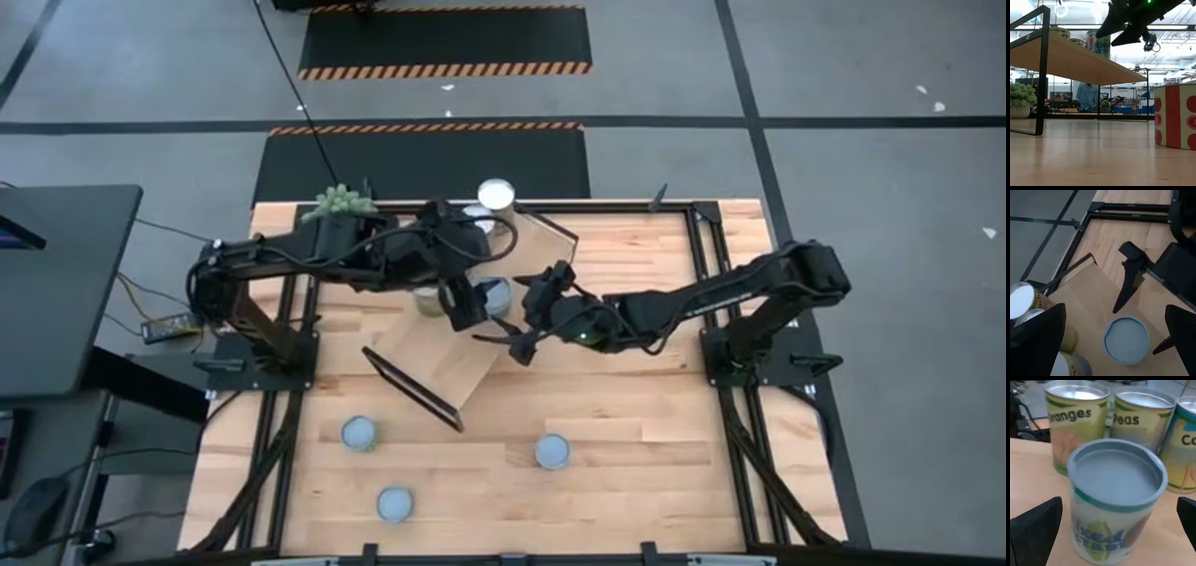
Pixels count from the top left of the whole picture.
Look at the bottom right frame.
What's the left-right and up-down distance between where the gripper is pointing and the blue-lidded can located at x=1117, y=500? left by 0.2 inches, up by 0.4 inches
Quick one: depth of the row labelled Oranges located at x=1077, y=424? 6.5 inches
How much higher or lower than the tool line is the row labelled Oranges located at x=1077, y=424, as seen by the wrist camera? up by 1.7 inches
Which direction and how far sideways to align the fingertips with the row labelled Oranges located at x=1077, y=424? left by 1.5 inches
